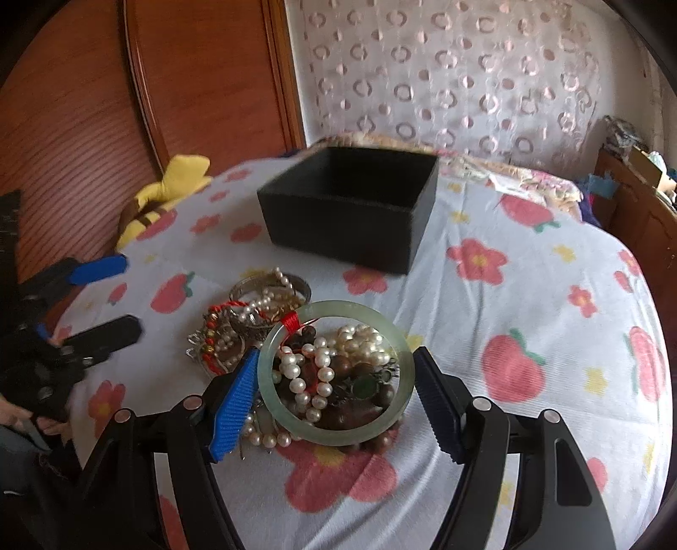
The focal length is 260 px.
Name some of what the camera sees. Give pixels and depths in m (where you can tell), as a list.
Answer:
- jade bangle [271,351]
- black box [339,215]: 0.174 m

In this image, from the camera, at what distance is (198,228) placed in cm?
28.4

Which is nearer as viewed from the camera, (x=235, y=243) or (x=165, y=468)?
(x=165, y=468)

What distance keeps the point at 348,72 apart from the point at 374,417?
2.222 meters

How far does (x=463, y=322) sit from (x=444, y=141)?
2.000m

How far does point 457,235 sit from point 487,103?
73.57 inches

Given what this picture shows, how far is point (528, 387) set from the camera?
0.116m

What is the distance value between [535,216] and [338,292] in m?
0.251

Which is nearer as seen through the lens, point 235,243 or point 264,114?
point 235,243

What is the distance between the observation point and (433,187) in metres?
0.213

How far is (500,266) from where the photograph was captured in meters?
0.187

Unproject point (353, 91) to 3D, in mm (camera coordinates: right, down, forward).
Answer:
(124, -1529, 1642)

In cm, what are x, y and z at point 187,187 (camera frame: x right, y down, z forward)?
(-40.8, -26.7, 58.9)

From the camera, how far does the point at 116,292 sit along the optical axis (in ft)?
0.728

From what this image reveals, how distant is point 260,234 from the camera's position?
0.254 metres

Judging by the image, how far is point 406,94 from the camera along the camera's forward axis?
1495mm

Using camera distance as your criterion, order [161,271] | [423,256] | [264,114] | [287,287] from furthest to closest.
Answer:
[264,114], [161,271], [423,256], [287,287]

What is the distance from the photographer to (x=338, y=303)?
0.408ft
